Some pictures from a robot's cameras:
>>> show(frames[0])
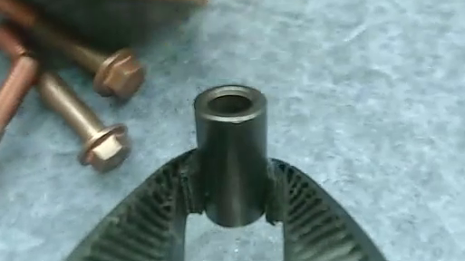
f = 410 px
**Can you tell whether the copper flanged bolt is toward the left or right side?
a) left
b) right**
a)

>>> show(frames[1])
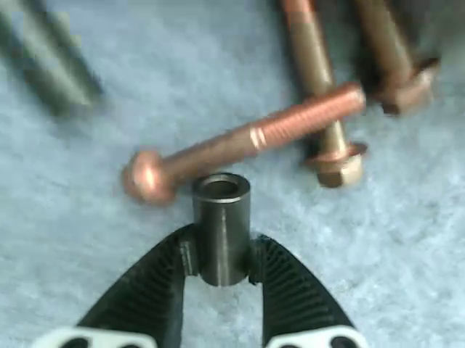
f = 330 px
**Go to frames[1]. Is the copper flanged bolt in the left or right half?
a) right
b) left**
a)

